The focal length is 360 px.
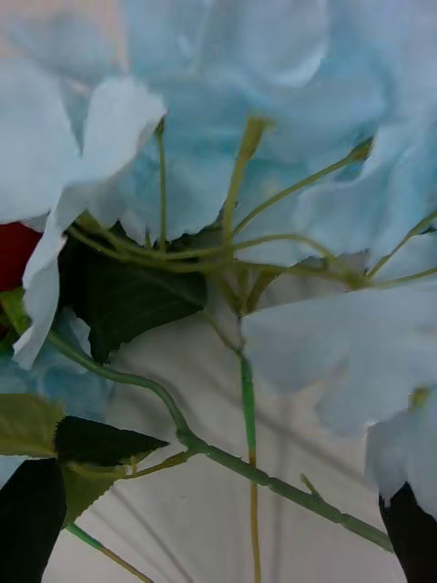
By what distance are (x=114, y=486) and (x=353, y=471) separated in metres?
0.130

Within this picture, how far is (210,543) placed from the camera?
0.631 feet

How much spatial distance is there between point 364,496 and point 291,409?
5.3 centimetres

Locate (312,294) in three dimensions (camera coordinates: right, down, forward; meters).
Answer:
(0.038, 0.001, 0.137)

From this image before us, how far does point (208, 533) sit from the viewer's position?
191 millimetres

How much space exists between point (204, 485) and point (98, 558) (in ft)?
0.337

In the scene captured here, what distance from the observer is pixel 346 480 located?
16.0 centimetres

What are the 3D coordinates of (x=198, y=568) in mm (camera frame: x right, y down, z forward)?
(-8, 156, 200)

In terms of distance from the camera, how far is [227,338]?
15.8 centimetres

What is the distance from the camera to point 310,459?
162mm

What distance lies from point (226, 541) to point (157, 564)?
0.051 m

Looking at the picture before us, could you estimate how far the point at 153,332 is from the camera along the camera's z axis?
167mm

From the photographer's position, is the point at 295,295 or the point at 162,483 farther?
the point at 162,483

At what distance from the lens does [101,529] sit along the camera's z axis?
0.214 meters

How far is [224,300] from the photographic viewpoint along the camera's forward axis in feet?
0.492

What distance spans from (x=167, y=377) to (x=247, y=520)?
0.283 feet

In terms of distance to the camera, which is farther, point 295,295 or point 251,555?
point 251,555

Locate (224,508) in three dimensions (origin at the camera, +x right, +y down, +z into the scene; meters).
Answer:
(0.005, 0.112, 0.184)

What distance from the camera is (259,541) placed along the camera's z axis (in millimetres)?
183

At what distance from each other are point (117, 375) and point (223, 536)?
0.105m
